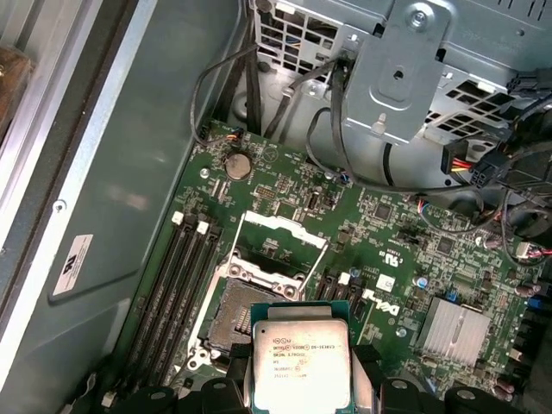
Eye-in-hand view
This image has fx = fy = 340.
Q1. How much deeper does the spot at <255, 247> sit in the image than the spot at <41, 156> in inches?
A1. 5.9

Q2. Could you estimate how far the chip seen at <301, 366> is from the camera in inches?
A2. 5.7

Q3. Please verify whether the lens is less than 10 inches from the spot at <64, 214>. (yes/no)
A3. yes

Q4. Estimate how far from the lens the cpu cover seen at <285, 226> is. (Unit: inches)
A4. 10.9

